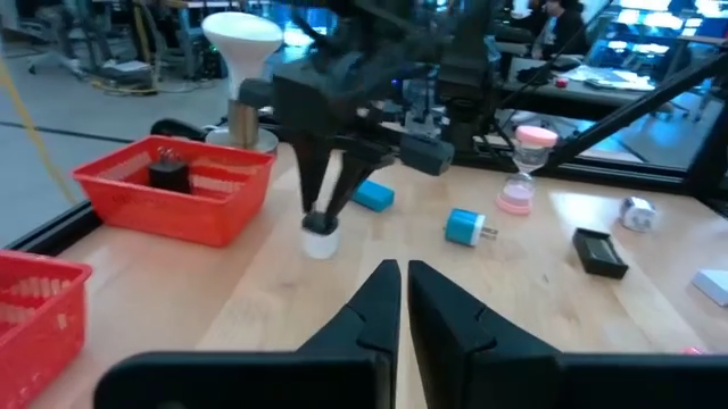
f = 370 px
If the hourglass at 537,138 were pushed toward the right edge of the photo, would it get horizontally farther from the blue block at 372,197?
yes
Does nudging the blue block at 372,197 on its right side, as the camera sees it, move it closer or farther, relative to the hourglass?
farther
